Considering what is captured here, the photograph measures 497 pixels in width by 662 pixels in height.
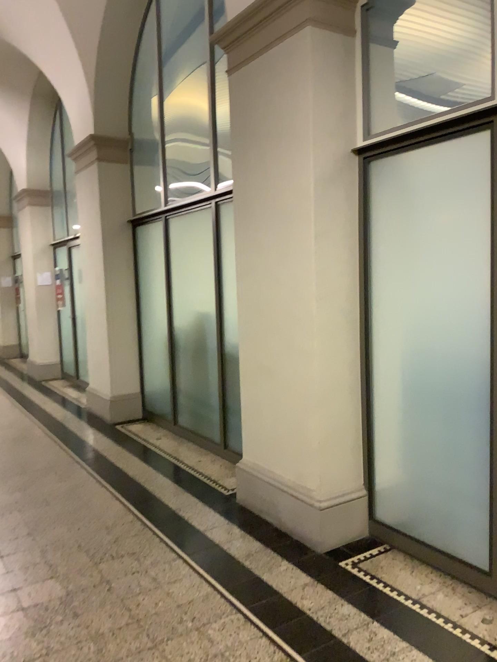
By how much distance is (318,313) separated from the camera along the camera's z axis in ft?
9.83

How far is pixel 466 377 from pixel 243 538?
1560mm

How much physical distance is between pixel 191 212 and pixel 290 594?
3.30 m

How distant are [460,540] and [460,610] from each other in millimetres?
328

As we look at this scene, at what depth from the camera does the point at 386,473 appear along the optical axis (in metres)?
3.06

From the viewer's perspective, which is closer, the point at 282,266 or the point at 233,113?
the point at 282,266

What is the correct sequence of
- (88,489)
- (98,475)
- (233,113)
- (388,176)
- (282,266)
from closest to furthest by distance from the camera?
1. (388,176)
2. (282,266)
3. (233,113)
4. (88,489)
5. (98,475)

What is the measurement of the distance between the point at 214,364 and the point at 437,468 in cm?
228

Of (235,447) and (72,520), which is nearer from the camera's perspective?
(72,520)

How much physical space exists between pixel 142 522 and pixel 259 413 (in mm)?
990

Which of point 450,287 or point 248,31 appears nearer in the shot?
point 450,287

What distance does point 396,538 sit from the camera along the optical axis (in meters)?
3.01

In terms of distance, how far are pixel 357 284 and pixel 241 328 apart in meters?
0.86

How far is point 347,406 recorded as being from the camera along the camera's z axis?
121 inches

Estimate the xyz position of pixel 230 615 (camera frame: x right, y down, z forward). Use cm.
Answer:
(-8, 130, 245)

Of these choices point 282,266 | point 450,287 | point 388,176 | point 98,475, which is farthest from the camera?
point 98,475

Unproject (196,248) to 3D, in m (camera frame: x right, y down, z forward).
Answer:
(-0.44, -0.66, 4.84)

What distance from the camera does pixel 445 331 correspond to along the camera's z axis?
2.67 meters

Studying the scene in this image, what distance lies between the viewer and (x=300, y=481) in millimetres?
3176

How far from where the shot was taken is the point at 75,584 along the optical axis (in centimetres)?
272

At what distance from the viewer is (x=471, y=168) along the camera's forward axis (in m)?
2.49

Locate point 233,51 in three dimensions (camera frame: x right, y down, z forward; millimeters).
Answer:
(-93, -1745, 3531)

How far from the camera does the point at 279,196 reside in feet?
10.3
